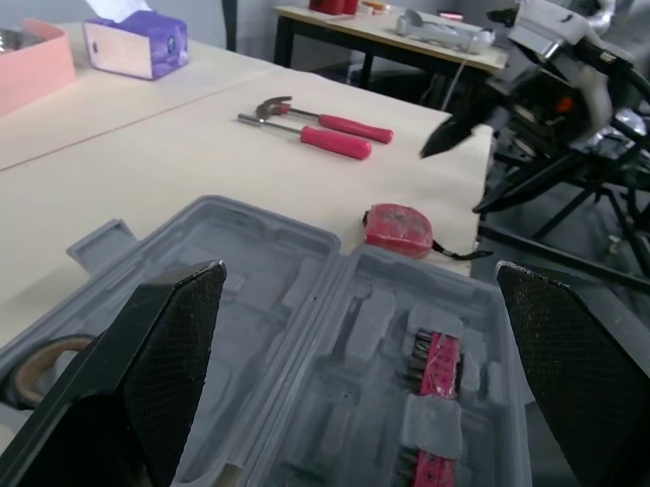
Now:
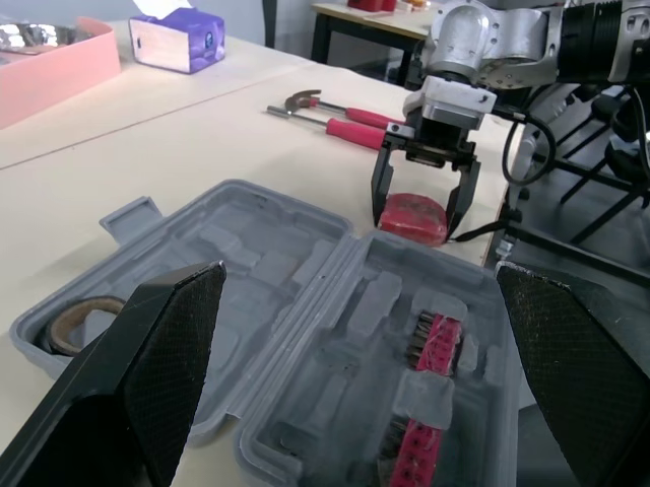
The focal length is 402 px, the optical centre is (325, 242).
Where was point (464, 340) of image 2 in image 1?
[464, 358]
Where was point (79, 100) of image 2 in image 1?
[31, 111]
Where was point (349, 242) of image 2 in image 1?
[338, 259]
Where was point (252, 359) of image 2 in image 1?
[247, 396]
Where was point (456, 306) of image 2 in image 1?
[451, 322]
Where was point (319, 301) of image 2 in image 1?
[313, 326]
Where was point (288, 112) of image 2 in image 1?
[260, 120]
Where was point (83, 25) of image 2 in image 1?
[31, 28]
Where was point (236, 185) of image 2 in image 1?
[213, 201]
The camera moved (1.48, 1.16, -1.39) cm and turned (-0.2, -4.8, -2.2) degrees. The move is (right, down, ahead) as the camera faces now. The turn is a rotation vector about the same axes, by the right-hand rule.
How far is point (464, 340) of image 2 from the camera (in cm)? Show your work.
Same point in image 1: (464, 358)
Lens distortion: small
Without the rotation = (464, 358) rotated by (0.2, 4.8, 2.2) degrees = (498, 366)
Shift in x = 498 − 464 = 34 px
Pixels from centre = 498 − 325 = 173 px
Depth = (focal length × move right − pixels from centre × move ahead) ÷ shift = (402 × 1.48 − 173 × (-1.39)) ÷ 34 = (594.96 − (-240.47)) ÷ 34 = 835.43 ÷ 34 = 24.6 cm
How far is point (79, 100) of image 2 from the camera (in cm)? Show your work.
Same point in image 1: (31, 111)
Lens distortion: small
Without the rotation = (31, 111) rotated by (0.2, 4.8, 2.2) degrees = (84, 107)
Shift in y = 107 − 100 = 7 px, too small to triangulate
Estimated depth ≈ 47.3 cm
